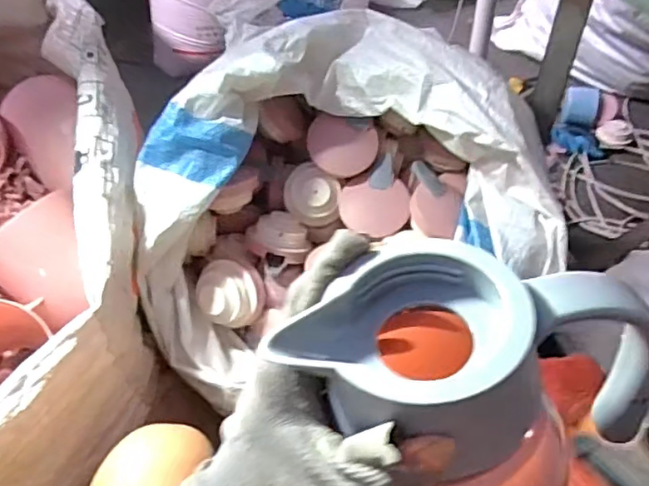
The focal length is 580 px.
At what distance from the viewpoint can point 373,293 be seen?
257 millimetres

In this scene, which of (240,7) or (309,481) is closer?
(309,481)

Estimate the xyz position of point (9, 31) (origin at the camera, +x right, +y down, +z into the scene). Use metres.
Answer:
(-0.490, -0.330, 0.899)

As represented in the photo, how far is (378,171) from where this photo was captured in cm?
72.8

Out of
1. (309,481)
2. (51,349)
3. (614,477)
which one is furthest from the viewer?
(51,349)

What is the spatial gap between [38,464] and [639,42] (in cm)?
155.2

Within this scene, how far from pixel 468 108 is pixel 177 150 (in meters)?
0.314

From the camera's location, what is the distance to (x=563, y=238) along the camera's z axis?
628mm

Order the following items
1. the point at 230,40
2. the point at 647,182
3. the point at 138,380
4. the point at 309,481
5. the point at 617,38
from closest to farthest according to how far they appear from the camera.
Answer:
the point at 309,481 < the point at 138,380 < the point at 230,40 < the point at 647,182 < the point at 617,38

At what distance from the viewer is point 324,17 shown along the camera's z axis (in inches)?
26.13

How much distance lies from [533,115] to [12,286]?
0.633m

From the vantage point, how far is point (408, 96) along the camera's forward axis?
630mm

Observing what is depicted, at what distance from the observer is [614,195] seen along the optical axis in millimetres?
1301

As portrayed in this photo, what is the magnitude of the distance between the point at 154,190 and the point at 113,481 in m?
0.307

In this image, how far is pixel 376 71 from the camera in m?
0.651

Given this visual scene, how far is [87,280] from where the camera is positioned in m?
0.501

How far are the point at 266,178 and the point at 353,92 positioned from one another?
0.548 ft

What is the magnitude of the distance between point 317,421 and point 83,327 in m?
0.301

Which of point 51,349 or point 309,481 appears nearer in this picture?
point 309,481

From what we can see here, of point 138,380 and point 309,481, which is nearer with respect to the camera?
point 309,481

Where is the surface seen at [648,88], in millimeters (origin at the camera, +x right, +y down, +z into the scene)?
(834, -397, 1486)

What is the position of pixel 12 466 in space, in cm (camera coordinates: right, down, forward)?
(-24.9, 17.8, 45.9)

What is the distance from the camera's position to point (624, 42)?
145.5 cm
